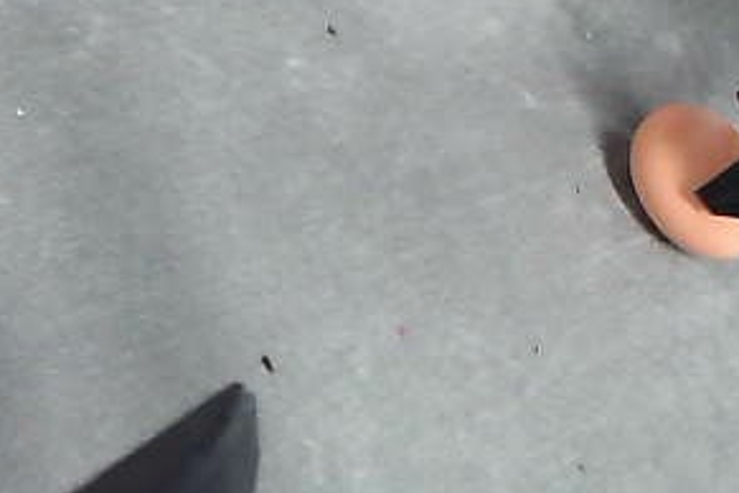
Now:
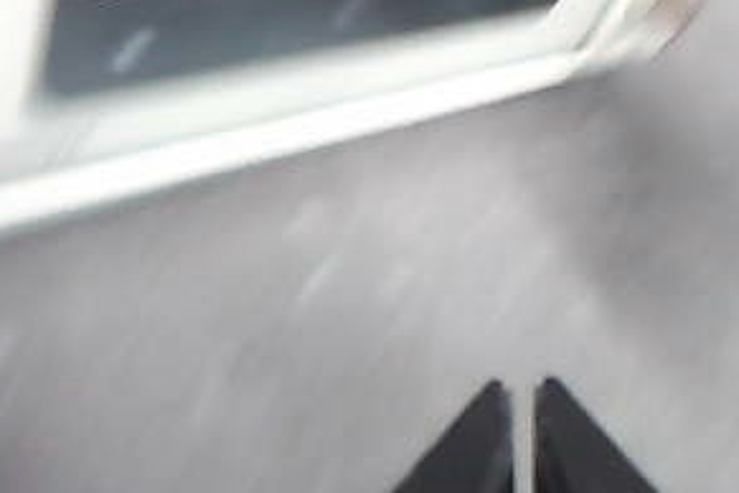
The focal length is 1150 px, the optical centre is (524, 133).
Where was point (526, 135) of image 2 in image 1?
out of view
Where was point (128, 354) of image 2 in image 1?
[217, 6]
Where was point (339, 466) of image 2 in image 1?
[414, 146]
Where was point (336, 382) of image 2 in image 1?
[418, 67]
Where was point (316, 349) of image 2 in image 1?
[401, 33]
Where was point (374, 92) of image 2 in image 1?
out of view
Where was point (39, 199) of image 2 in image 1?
out of view
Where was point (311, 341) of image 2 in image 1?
[397, 25]
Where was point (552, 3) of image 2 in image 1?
out of view
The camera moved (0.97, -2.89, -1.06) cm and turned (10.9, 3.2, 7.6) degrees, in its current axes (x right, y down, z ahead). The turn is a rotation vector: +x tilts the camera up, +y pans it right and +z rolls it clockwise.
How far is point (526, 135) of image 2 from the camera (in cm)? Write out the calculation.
Same point in image 1: out of view, so can't triangulate
Depth by eye ≈ 55.0 cm
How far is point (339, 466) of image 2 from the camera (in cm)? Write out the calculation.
Same point in image 1: (414, 146)
Lens distortion: small
Without the rotation = (414, 146) rotated by (-10.9, -3.2, -7.6) degrees = (363, 388)
Parallax in y = 388 − 466 = -78 px
Pixels from centre = 388 − 133 = 255 px
Depth = (focal length × move down − pixels from centre × move ahead) ÷ parallax = (1150 × (-2.89) − 255 × (-1.06)) ÷ (-78) = (-3323.5 − (-270.3)) ÷ (-78) = -3053.2 ÷ (-78) = 39.1 cm
